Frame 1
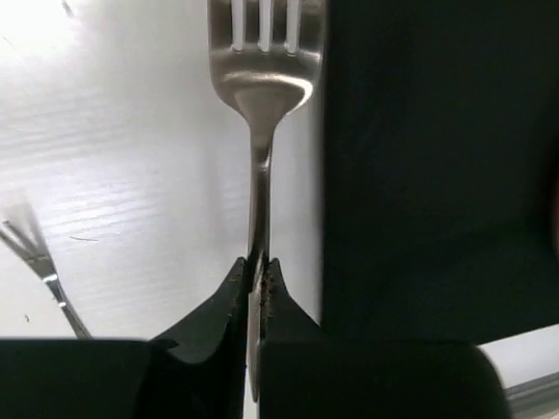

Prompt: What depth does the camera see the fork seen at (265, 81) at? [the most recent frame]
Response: 11.4 cm

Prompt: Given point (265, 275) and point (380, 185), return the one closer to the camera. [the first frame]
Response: Point (265, 275)

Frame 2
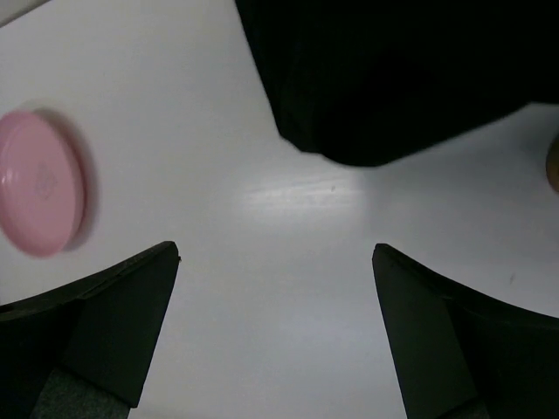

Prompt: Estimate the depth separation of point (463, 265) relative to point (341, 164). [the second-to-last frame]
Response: 6.3 cm

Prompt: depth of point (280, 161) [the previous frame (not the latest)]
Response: 19.2 cm

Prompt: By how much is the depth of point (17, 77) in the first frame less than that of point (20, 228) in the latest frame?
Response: 35.3 cm

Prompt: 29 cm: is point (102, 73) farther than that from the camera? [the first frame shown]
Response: No

